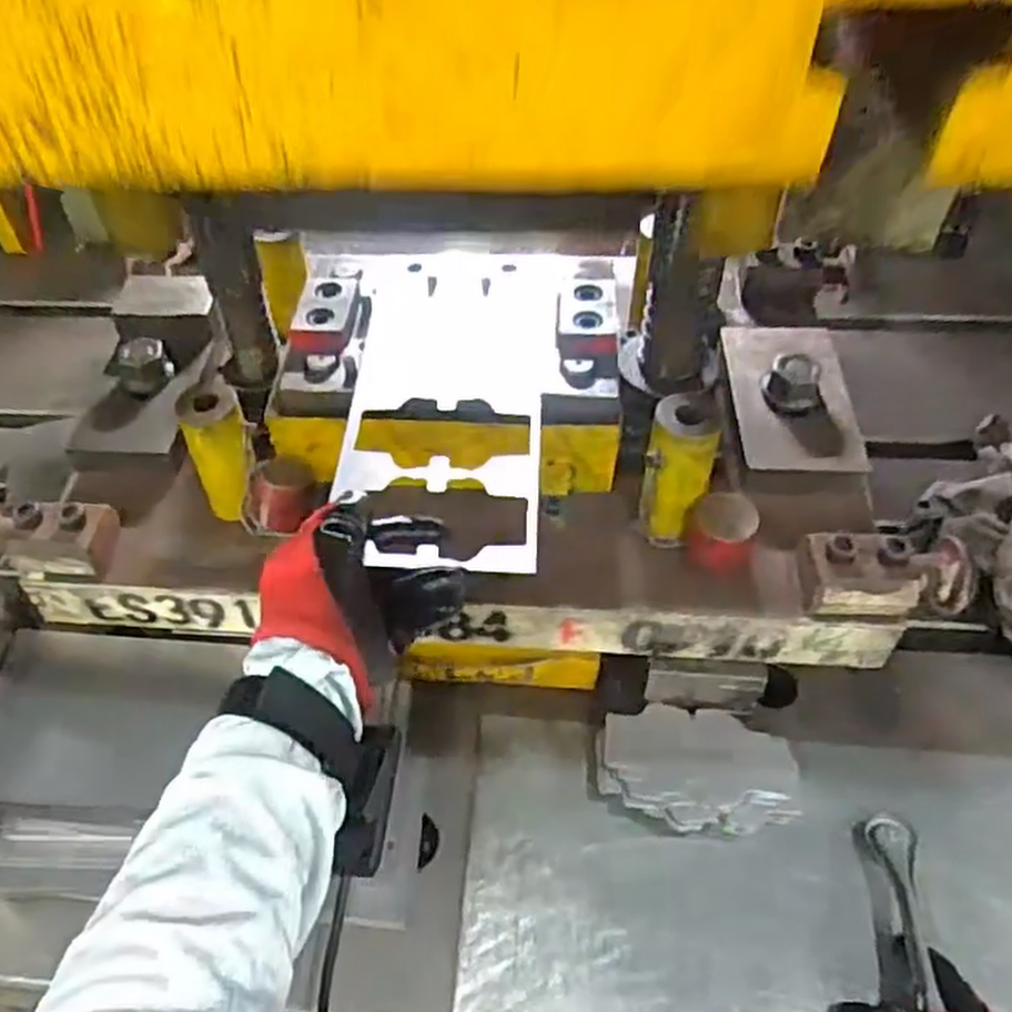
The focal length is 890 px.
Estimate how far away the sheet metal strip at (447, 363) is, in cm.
57.6
